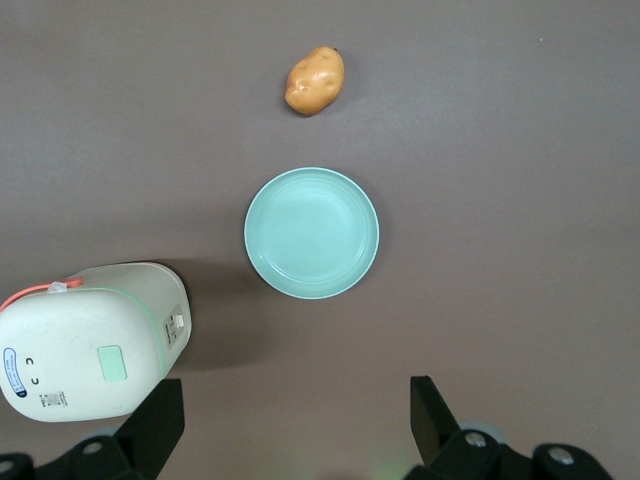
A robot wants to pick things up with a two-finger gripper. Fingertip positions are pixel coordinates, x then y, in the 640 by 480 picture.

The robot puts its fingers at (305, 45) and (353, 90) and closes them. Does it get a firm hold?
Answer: Yes

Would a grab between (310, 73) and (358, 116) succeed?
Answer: No

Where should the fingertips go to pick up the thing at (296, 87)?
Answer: [[296, 57], [335, 109]]

